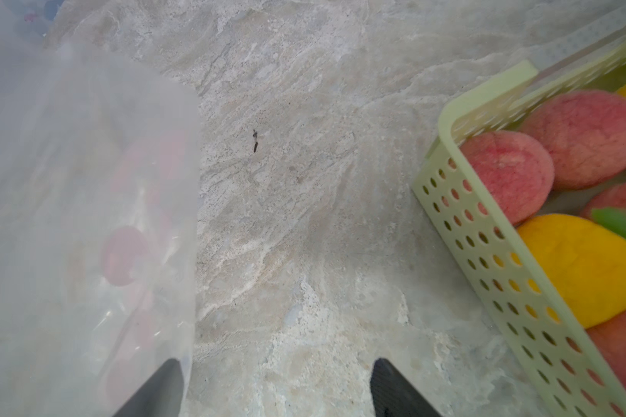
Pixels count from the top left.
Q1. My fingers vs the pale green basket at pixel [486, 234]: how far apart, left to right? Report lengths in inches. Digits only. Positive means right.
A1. +4.9

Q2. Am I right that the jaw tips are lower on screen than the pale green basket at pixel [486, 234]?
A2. yes

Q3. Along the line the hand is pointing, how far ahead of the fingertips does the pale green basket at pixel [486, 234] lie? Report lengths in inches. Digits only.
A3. 3.0

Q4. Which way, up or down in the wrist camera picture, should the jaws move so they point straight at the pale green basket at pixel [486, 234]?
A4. up

